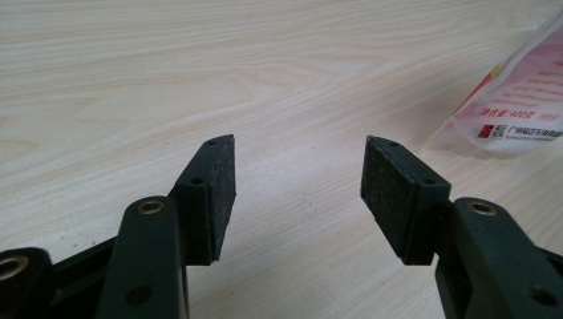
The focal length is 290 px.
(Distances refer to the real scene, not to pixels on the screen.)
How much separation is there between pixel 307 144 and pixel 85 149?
116 millimetres

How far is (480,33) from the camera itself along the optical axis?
29.8 cm

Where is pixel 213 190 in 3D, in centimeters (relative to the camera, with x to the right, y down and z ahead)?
(-1.8, 0.8, 7.8)

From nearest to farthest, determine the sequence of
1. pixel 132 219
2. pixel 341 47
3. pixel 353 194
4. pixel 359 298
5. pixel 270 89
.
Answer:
pixel 132 219 < pixel 359 298 < pixel 353 194 < pixel 270 89 < pixel 341 47

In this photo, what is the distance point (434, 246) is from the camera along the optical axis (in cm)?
7.9

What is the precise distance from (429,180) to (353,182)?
3.34 inches

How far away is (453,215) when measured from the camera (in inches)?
2.79

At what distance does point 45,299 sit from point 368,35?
0.878 ft

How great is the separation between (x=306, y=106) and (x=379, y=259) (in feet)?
0.33

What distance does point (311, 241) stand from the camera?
0.456 ft

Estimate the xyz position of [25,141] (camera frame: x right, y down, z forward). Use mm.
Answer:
(-123, -9, 138)

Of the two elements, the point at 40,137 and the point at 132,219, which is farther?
the point at 40,137

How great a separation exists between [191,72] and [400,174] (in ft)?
0.49

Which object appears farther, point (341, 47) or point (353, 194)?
point (341, 47)

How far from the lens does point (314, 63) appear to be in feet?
0.70

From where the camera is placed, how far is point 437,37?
0.27 m

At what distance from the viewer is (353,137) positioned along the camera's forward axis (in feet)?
0.59

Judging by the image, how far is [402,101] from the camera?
21.1cm

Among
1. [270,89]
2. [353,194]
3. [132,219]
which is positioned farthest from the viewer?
[270,89]

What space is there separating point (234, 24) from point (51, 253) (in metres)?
0.19

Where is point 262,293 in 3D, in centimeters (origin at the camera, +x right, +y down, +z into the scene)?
(-0.8, 5.7, 12.2)

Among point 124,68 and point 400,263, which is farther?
point 124,68

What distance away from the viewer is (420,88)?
0.735 ft
